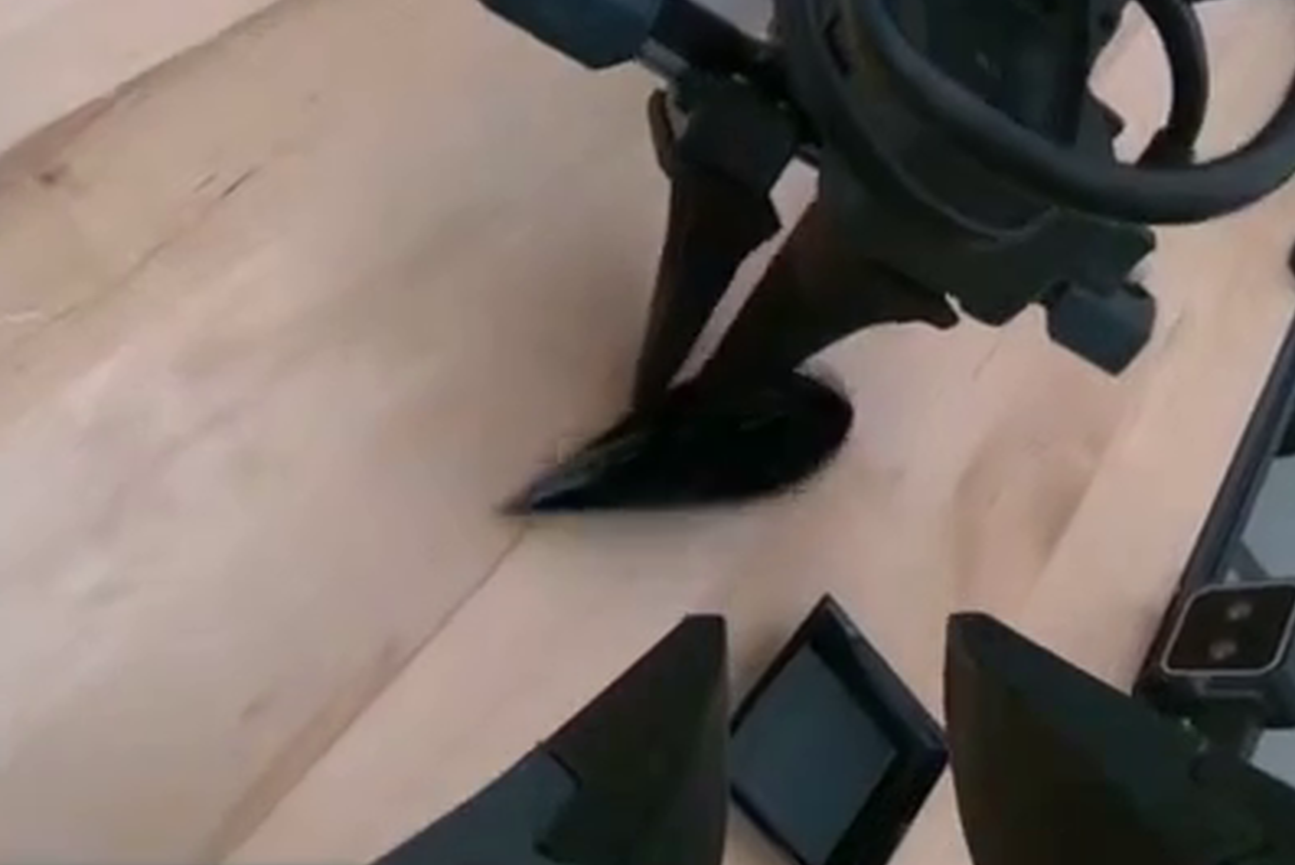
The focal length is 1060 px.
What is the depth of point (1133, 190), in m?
0.180
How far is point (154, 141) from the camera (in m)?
0.241
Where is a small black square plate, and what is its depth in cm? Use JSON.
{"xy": [839, 755], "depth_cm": 29.6}
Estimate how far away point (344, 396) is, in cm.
25.1
